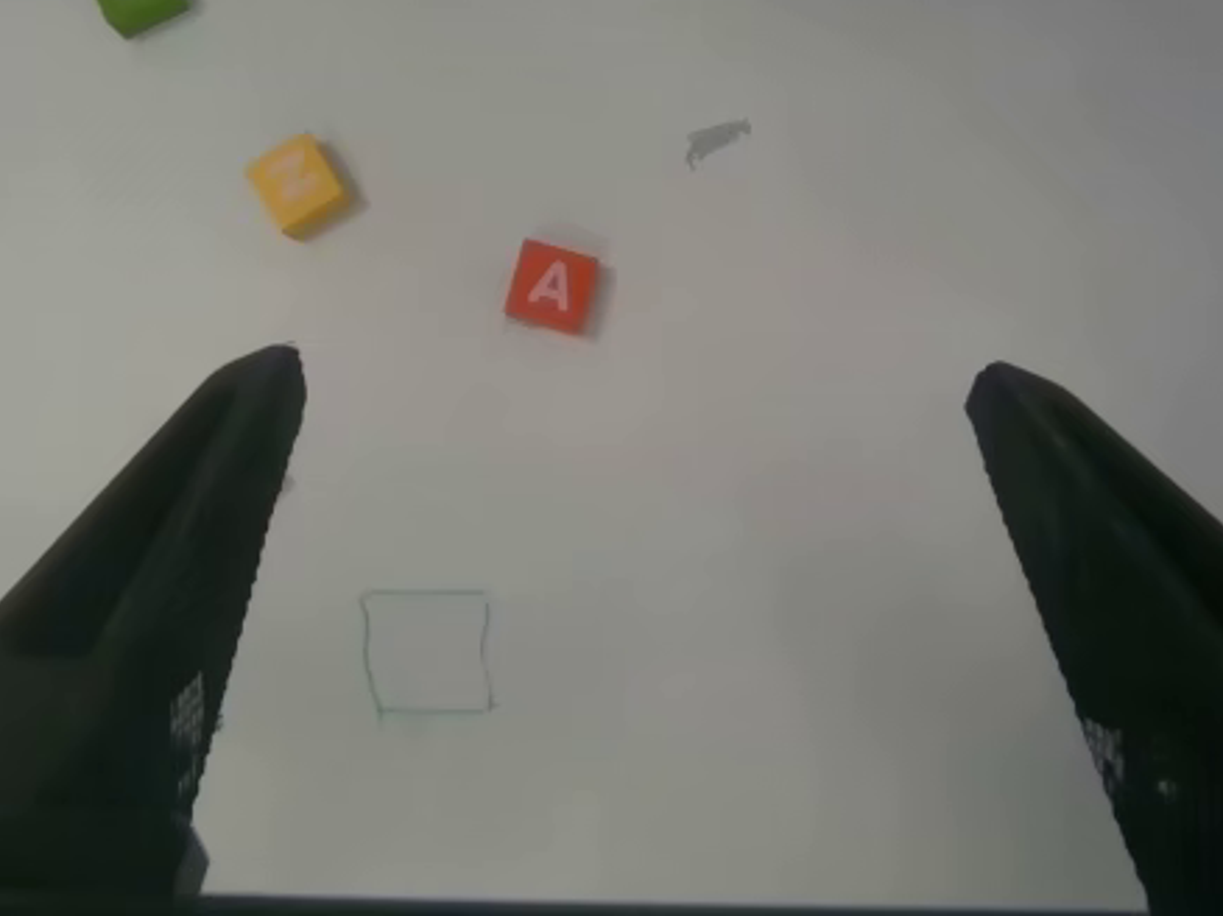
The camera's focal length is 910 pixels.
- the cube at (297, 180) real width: 2.9 cm
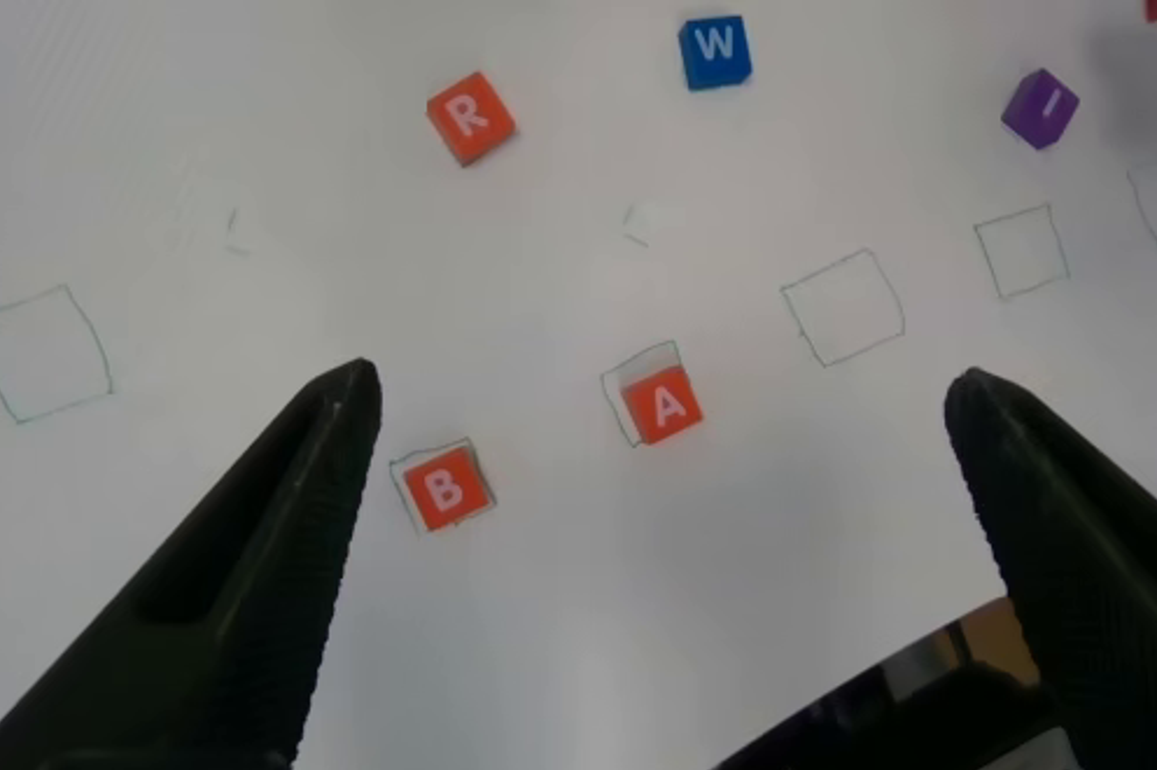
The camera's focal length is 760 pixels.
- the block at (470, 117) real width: 3.2 cm
